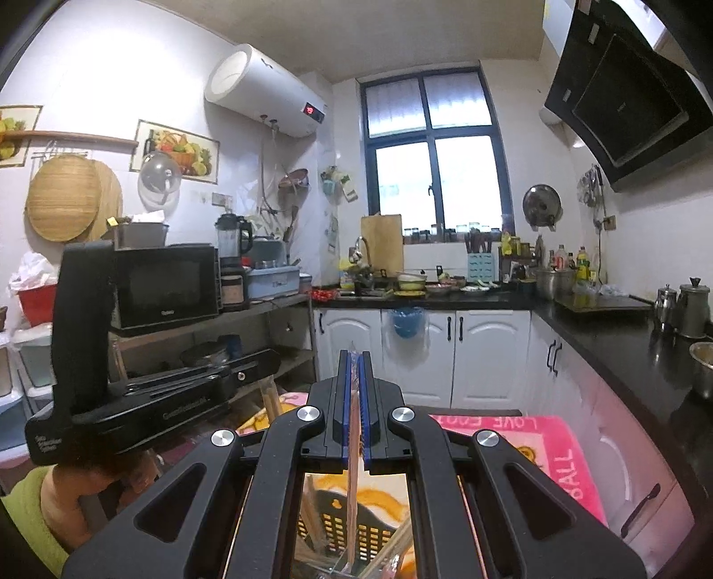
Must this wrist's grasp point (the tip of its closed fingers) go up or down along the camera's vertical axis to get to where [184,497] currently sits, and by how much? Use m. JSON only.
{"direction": "down", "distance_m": 0.016}

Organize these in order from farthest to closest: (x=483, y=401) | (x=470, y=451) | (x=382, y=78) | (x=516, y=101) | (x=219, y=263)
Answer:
(x=382, y=78), (x=516, y=101), (x=483, y=401), (x=219, y=263), (x=470, y=451)

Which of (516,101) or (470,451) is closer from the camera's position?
(470,451)

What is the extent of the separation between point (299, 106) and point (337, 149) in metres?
0.674

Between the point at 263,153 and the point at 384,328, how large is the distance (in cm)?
144.0

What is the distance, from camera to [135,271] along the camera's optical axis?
2.231 ft

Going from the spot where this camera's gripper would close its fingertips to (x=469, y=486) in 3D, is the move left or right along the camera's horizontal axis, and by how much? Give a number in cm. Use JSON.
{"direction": "right", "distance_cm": 3.2}

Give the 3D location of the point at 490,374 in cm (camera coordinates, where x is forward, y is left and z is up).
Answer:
(130.3, -73.8, -44.5)

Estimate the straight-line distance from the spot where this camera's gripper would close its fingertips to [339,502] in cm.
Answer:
22.2

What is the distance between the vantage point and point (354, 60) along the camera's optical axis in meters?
1.743

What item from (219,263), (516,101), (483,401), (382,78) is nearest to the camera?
(219,263)

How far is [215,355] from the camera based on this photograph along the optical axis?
101.9cm

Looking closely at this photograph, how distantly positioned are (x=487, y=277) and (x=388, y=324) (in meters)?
0.799

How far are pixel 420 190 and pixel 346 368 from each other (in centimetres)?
212.8

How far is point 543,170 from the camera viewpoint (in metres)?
1.465

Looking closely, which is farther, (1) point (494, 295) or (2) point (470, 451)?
(1) point (494, 295)

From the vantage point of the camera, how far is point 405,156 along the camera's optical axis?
6.644 ft

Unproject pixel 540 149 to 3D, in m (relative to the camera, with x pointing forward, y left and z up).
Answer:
(1.451, -1.363, 1.047)

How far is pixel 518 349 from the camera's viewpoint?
4.001 feet

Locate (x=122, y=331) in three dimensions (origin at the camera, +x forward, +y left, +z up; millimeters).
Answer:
(649, 756, -128)

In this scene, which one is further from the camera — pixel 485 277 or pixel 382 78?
pixel 382 78

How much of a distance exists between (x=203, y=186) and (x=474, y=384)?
1.880 m

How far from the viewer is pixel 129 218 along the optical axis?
0.656m

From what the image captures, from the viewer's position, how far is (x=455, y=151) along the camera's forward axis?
1839 mm

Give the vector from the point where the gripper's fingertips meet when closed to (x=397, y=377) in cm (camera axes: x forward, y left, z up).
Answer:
(140.2, -25.1, -45.6)

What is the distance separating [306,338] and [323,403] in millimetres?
1663

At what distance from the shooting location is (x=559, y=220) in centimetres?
145.5
